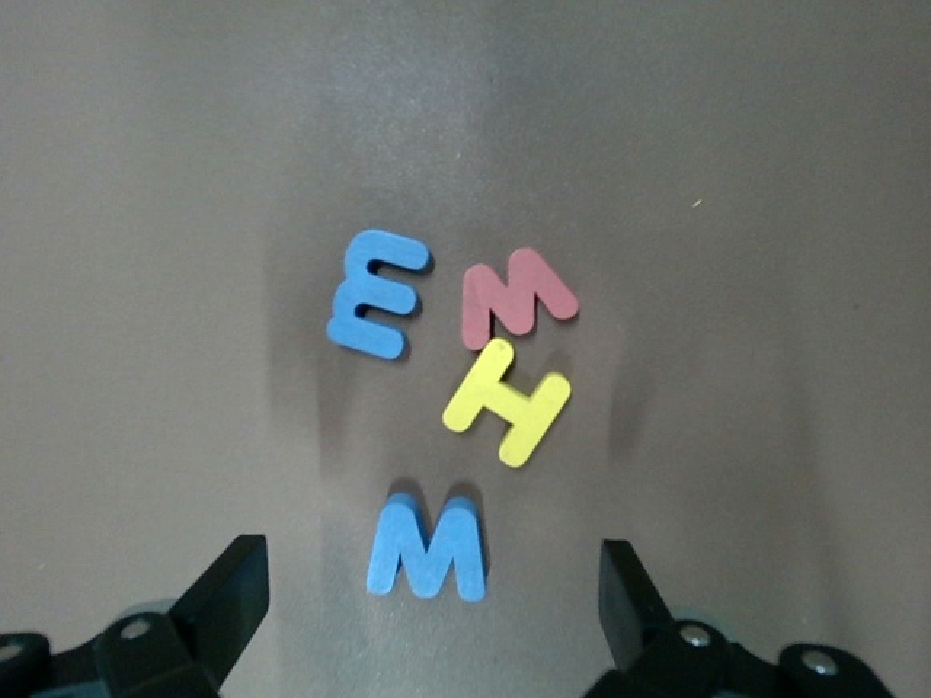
* **the blue letter @ (402, 544) left-right relation to gripper:** left
* **depth reading for the blue letter @ (402, 544):** 18 centimetres
